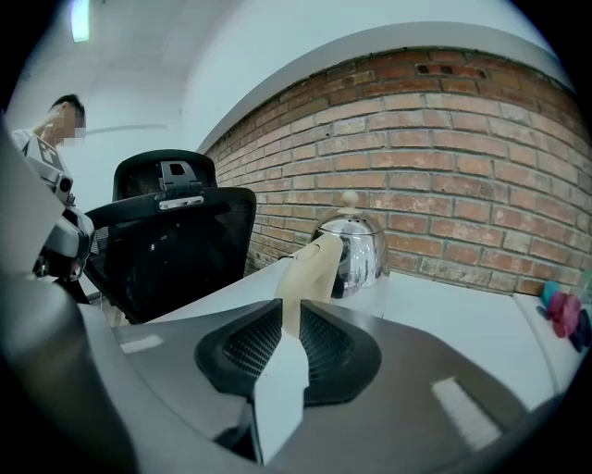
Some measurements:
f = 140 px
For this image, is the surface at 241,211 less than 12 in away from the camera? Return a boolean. false
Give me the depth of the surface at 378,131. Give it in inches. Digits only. 13.0
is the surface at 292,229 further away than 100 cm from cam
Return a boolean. false
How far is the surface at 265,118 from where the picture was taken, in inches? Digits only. 23.5
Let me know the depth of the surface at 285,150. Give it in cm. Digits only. 56.9
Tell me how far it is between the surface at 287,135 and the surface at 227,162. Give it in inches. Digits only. 24.2
